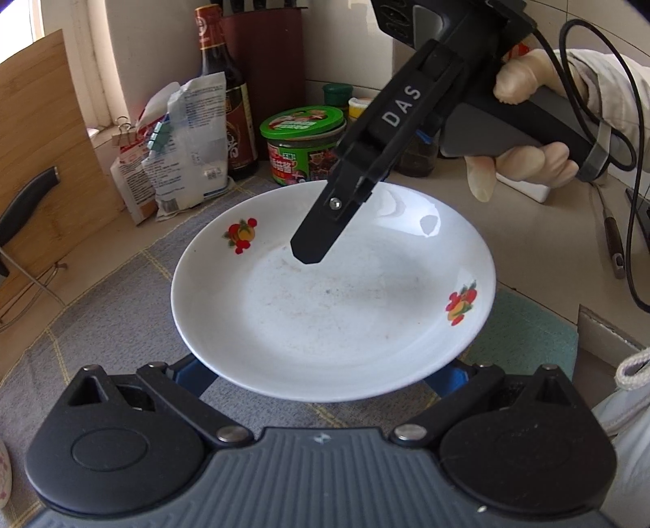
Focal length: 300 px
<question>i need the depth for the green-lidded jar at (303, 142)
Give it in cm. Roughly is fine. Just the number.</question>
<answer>31</answer>
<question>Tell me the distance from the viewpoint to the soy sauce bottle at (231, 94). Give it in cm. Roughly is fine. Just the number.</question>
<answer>30</answer>
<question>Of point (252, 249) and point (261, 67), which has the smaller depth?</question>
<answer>point (252, 249)</answer>
